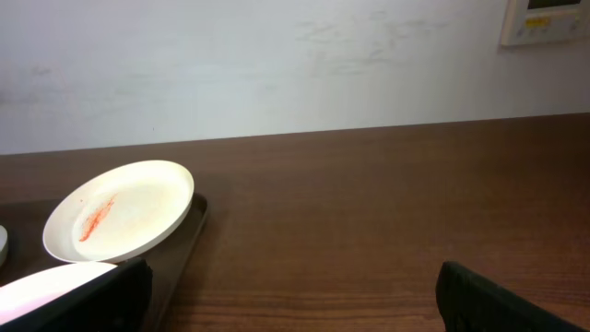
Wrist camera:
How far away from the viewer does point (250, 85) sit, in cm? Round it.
Maybe 59 cm.

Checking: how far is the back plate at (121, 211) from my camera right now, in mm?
I'd estimate 416 mm.

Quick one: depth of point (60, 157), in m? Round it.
Point (60, 157) sits about 0.64 m away.

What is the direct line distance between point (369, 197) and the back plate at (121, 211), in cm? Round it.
I get 35 cm.

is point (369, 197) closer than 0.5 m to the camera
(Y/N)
Y

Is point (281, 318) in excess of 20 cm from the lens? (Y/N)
Y

